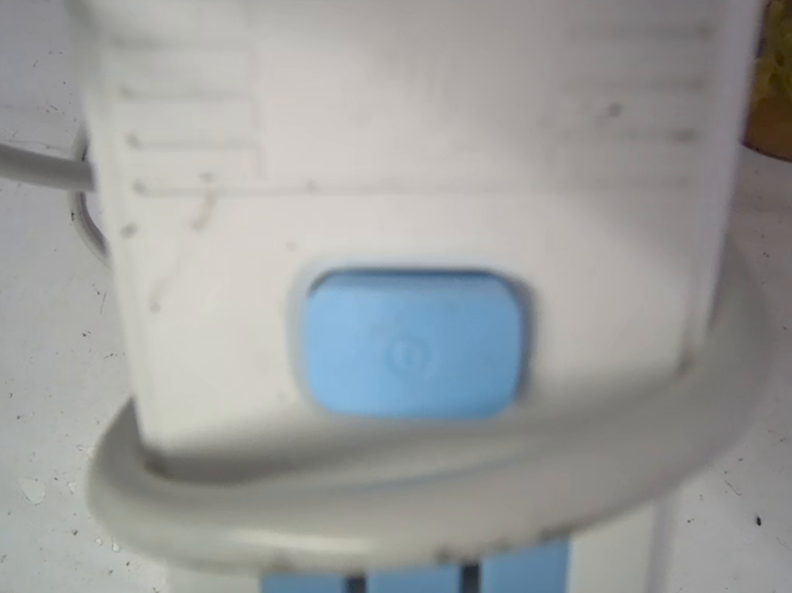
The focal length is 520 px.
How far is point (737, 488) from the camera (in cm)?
26.0
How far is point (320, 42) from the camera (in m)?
0.047
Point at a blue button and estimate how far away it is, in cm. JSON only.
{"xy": [414, 341], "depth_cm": 5.2}
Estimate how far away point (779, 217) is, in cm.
27.9
